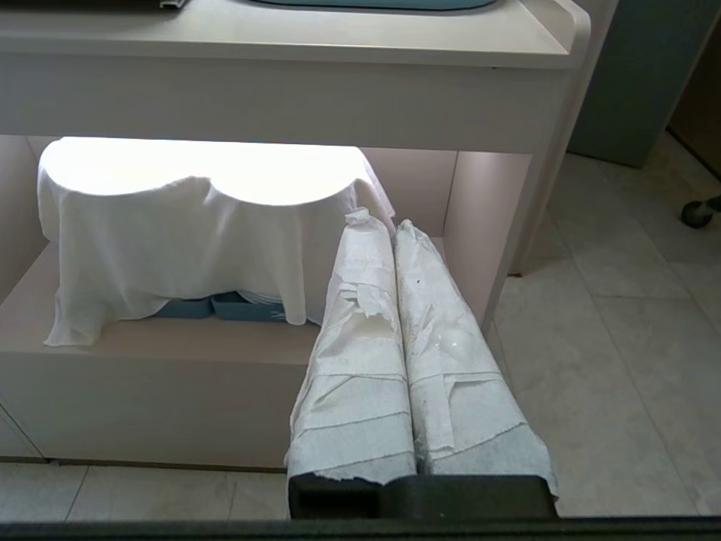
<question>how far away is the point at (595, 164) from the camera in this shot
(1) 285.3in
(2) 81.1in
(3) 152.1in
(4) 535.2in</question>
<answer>(2) 81.1in</answer>
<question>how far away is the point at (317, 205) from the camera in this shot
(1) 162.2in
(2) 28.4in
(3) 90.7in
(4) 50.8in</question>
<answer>(2) 28.4in</answer>
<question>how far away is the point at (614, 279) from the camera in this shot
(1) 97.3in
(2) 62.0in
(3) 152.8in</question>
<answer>(2) 62.0in</answer>
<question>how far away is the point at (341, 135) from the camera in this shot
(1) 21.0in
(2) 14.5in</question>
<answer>(1) 21.0in</answer>
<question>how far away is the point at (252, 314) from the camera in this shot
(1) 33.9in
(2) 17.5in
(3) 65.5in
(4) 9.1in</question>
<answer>(1) 33.9in</answer>
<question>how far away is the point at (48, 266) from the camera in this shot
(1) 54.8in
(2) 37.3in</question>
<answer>(2) 37.3in</answer>
